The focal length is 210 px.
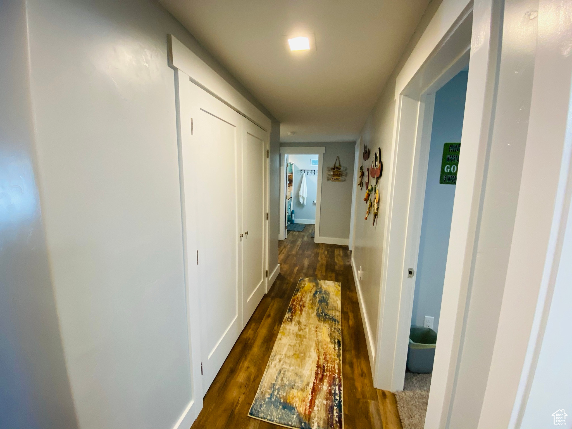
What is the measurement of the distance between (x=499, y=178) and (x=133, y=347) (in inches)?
52.2

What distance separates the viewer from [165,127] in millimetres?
990

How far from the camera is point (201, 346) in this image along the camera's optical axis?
1.37m

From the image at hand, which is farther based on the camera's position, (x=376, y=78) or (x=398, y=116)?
(x=376, y=78)

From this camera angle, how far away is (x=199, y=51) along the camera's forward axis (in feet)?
3.90

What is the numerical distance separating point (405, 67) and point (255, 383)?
2.22 m

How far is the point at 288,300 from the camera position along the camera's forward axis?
2686 mm

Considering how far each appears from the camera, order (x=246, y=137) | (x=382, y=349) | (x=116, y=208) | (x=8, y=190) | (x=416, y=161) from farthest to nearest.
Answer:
(x=246, y=137)
(x=382, y=349)
(x=416, y=161)
(x=116, y=208)
(x=8, y=190)

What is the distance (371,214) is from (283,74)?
138 centimetres

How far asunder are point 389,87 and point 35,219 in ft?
6.40

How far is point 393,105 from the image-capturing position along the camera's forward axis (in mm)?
1408

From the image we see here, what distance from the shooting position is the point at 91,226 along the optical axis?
27.6 inches

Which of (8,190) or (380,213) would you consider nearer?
(8,190)

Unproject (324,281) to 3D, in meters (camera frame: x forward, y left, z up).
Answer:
(3.17, -0.56, -0.99)

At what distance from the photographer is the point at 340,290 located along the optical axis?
115 inches

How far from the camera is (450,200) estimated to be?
61.5 inches

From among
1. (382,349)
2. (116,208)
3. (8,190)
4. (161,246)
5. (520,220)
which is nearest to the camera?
(520,220)

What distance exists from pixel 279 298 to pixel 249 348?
87 centimetres

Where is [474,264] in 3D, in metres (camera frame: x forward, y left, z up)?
(0.54, -0.48, -0.13)

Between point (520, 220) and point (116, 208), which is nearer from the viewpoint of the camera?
point (520, 220)

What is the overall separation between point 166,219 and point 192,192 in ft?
0.76

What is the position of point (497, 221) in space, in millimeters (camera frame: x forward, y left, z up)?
(473, -466, -16)

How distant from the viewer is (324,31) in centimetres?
105
